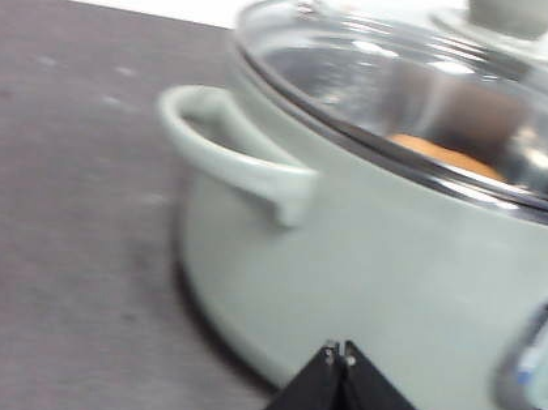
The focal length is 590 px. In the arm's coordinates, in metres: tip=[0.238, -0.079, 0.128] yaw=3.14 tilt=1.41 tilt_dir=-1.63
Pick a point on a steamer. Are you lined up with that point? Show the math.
Steamer: at (408, 267)
Where the gripper would land if lowered vertically: below the image
Gap right in the image ≈ 0.032 m
Gap up in the image ≈ 0.079 m
Image right, in the arm's axes = (cos(yaw), sin(yaw)) = (cos(3.14), sin(3.14)) = (-1.000, 0.002)
Image up, in the arm's axes = (-sin(yaw), cos(yaw)) = (-0.002, -1.000)
Move = gap right · image right + gap up · image up = 0.032 · (-1.000, 0.002) + 0.079 · (-0.002, -1.000) = (-0.032, -0.079) m
Goal = tip + move = (0.238, -0.079) + (-0.032, -0.079) = (0.206, -0.158) m
Distance to move = √((-0.032)² + (-0.079)²) = 0.085 m
Lined up (within 0.02 m)? 0.085 ≥ 0.02, so no
